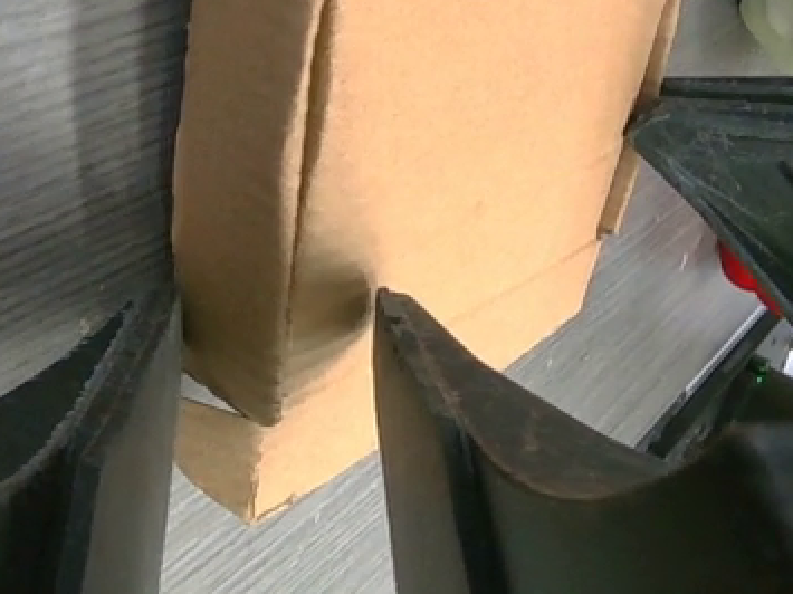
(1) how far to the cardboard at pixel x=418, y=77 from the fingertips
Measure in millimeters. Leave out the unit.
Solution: 45
